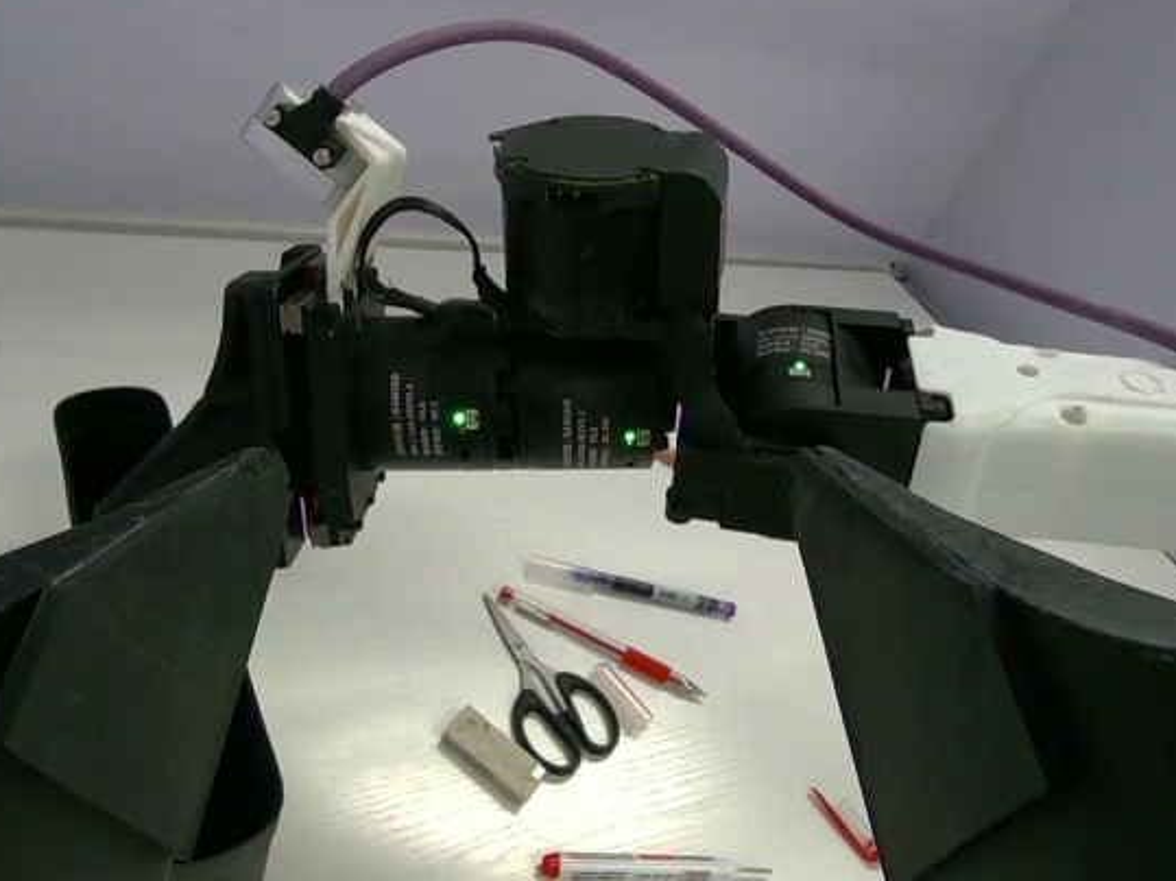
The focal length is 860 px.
Could you tell me whether the eraser would fit into a gap 0.53 inches wide? Write 1 for yes and 0 for no.

0

Measure longest side of the eraser. No need to be exact.

Somewhere around 2 inches.

Which one is less deep in the scene, the eraser or the red pen?

the eraser

Depth of the scissors from the viewer? No need to be exact.

Approximately 19 inches.

